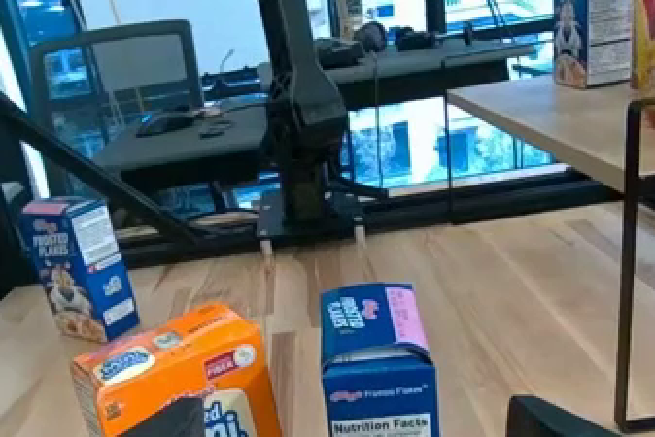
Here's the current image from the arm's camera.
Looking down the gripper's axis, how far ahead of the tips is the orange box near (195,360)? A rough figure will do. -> 5 in
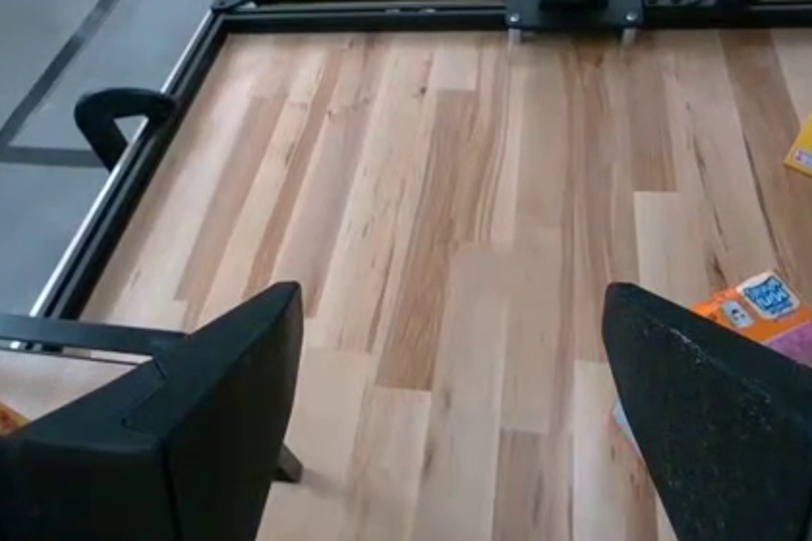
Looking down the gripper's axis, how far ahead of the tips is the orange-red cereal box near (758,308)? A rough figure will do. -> 6 in
